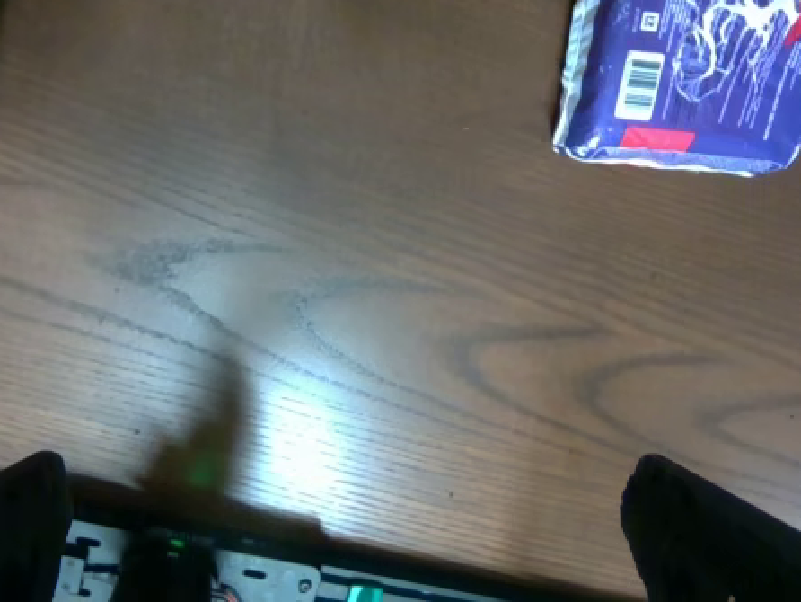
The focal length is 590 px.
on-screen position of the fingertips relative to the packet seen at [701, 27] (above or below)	below
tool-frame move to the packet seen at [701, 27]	right: 0.185 m, up: 0.058 m and forward: 0.255 m
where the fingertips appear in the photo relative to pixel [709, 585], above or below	above
